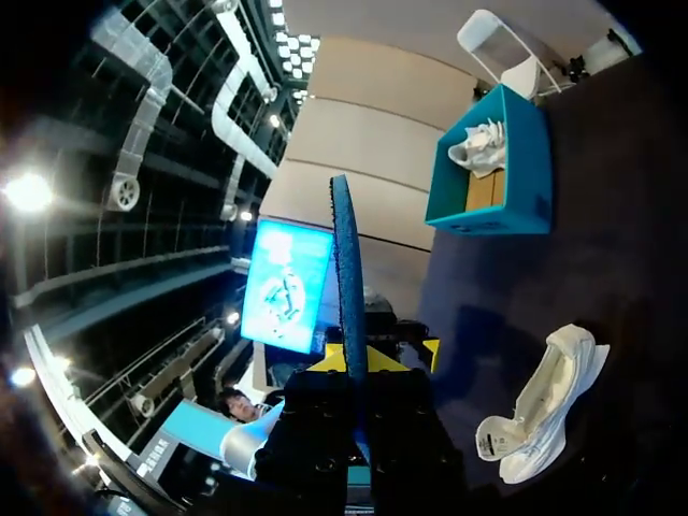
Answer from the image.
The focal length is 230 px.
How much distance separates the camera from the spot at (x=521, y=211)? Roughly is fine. 0.3 m
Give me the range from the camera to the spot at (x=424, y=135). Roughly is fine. 2.1 m
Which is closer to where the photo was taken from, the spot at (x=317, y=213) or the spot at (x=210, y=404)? the spot at (x=317, y=213)
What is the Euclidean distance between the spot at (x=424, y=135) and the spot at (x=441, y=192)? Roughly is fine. 1.9 m
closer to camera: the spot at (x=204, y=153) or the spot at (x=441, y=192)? the spot at (x=441, y=192)
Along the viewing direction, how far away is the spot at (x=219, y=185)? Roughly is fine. 4.4 m
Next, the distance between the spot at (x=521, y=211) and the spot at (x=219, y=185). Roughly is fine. 5.8 m
